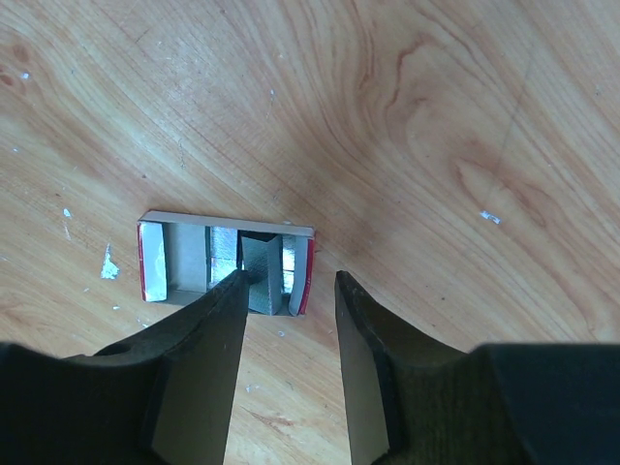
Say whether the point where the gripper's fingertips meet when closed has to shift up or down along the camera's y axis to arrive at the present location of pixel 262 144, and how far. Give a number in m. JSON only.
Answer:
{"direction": "up", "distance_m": 0.051}

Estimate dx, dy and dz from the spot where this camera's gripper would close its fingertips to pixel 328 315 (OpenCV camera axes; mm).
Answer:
(16, 19, 21)

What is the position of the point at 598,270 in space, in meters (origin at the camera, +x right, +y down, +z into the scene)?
(0.124, 0.017, 0.158)

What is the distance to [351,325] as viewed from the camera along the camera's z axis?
0.10m

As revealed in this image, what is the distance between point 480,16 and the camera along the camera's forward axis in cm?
12.0

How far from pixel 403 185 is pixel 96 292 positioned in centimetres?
14.0

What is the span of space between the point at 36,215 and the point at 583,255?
226 millimetres

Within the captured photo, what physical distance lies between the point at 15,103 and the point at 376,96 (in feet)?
0.42

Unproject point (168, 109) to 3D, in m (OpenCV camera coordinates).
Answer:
(-0.050, -0.043, 0.134)

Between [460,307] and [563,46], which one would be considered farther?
[460,307]

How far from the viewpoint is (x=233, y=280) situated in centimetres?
13.2

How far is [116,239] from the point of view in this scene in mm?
156

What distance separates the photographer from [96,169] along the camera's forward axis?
0.469 ft

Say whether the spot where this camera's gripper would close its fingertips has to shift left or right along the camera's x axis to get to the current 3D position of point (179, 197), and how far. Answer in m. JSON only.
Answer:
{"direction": "left", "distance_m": 0.043}

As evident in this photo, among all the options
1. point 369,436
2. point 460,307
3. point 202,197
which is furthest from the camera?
point 460,307

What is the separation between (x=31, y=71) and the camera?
0.422 feet

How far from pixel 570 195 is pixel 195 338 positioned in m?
0.15

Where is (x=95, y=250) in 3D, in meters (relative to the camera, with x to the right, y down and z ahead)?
(-0.089, 0.009, 0.158)

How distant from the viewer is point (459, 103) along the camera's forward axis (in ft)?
0.43

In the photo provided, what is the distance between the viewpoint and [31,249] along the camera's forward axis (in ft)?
0.52

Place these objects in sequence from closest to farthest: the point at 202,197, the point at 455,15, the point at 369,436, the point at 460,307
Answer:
1. the point at 369,436
2. the point at 455,15
3. the point at 202,197
4. the point at 460,307

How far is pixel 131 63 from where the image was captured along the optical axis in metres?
0.13

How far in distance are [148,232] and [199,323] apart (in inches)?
2.59

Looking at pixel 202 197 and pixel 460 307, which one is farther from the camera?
pixel 460 307

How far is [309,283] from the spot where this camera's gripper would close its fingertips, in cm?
1.1

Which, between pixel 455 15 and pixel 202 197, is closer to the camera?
pixel 455 15

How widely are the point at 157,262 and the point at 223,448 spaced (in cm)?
7.4
